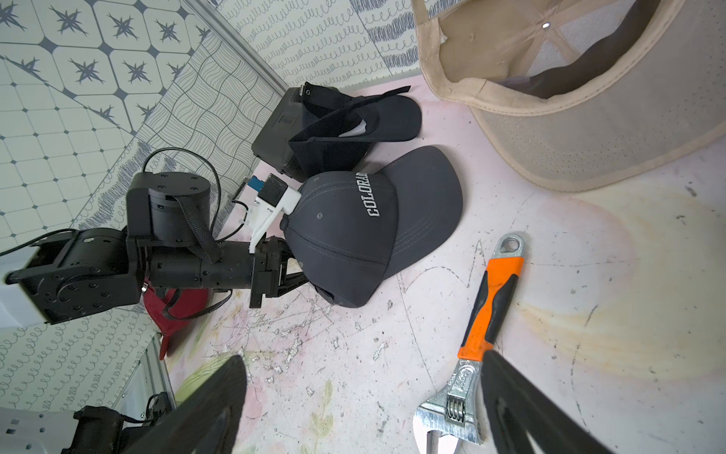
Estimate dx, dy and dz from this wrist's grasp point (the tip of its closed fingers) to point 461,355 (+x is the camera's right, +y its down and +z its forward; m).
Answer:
(0.092, 0.062, 0.133)

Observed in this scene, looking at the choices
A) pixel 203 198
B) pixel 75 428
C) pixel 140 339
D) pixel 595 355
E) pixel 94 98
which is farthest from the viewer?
pixel 140 339

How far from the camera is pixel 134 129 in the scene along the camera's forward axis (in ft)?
1.901

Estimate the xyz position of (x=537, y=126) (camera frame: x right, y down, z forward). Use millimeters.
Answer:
(176, -88, 250)

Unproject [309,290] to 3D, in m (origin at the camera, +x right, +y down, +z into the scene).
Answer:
(-0.079, 0.100, 0.399)

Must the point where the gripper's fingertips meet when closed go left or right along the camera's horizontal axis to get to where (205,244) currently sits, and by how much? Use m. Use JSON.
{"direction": "left", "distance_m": 0.168}

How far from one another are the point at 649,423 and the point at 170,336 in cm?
72.6

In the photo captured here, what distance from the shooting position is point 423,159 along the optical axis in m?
0.351

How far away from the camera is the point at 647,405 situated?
16.6 cm

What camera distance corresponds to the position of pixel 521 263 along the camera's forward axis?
0.770 ft

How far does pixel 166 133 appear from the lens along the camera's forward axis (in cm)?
61.9

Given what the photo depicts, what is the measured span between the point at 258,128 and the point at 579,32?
740 millimetres

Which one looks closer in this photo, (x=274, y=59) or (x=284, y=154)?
(x=284, y=154)

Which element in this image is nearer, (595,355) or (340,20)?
(595,355)

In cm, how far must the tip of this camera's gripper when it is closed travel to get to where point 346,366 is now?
23.9

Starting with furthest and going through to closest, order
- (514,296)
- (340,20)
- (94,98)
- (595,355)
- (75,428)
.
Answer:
(94,98) > (340,20) > (75,428) > (514,296) > (595,355)

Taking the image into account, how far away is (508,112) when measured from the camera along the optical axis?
0.856 feet

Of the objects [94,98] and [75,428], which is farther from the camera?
[94,98]

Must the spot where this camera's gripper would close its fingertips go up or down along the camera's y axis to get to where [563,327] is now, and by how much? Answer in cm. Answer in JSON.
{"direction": "down", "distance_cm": 2.9}

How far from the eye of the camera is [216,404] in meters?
0.080

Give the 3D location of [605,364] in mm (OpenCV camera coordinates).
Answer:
(179, 97, 184)

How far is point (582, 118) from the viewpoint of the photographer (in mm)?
230

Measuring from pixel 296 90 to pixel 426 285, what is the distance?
0.543m

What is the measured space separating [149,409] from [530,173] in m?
0.738

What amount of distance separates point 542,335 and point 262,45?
0.796m

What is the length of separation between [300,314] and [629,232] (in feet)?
1.244

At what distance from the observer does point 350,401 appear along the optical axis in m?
0.285
